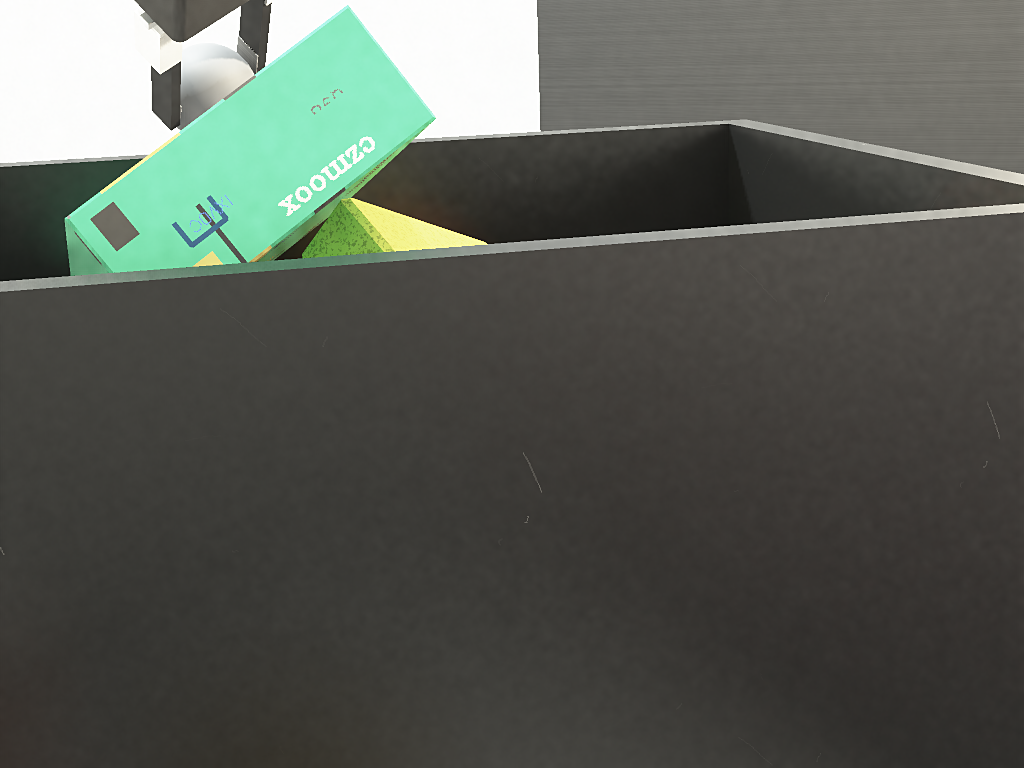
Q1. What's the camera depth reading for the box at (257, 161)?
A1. Estimated at 41cm.

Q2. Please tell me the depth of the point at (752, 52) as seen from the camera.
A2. Its depth is about 185cm.

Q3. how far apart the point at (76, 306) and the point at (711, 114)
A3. Approximately 160cm.

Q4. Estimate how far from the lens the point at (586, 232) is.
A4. Approximately 63cm.

